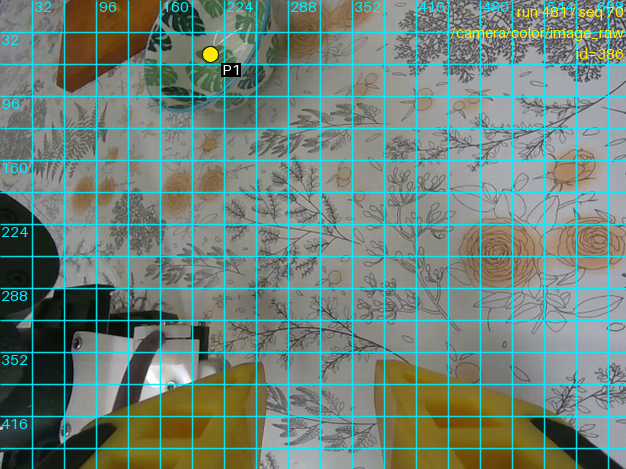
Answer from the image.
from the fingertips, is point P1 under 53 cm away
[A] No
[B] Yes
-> B
